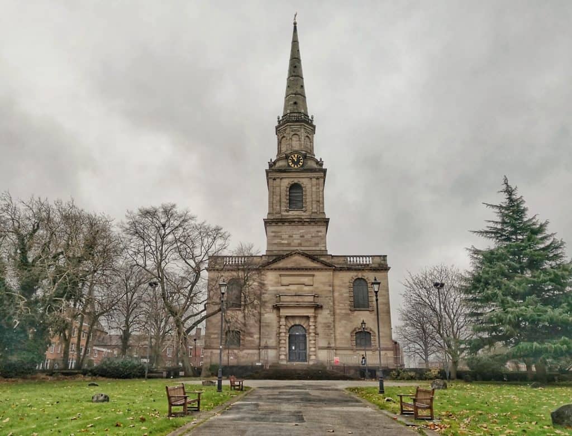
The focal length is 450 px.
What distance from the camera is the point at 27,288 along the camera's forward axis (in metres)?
28.8

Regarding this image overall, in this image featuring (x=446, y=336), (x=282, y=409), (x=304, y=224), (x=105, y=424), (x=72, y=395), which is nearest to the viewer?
(x=105, y=424)

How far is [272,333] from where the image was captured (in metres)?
43.0

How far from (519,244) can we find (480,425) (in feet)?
75.7

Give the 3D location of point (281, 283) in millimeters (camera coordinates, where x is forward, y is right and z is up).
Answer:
(44406, -468, -6445)

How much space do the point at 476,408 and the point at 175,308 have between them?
86.7 feet

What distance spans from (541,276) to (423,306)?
2183 cm

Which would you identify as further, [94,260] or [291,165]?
[291,165]

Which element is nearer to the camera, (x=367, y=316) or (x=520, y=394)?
(x=520, y=394)

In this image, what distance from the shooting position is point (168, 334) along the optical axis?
57375mm

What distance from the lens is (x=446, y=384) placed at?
78.0ft

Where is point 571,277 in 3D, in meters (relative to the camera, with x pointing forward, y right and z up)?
(30.02, 19.01, -3.95)

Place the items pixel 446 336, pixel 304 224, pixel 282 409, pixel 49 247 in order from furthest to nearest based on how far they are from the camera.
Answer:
pixel 304 224
pixel 446 336
pixel 49 247
pixel 282 409

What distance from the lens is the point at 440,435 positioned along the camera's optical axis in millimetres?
10164

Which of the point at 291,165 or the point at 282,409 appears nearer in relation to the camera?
the point at 282,409

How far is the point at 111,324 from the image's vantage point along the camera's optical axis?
48.0 m

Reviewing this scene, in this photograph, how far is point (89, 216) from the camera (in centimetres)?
3256

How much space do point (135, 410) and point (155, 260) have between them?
925 inches

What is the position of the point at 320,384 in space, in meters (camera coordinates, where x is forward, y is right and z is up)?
(27.89, 2.13, -10.31)

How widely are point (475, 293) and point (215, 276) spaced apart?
2403cm

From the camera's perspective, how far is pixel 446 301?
157 feet

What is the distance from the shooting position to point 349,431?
1055 cm

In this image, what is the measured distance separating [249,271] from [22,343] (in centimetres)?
1901
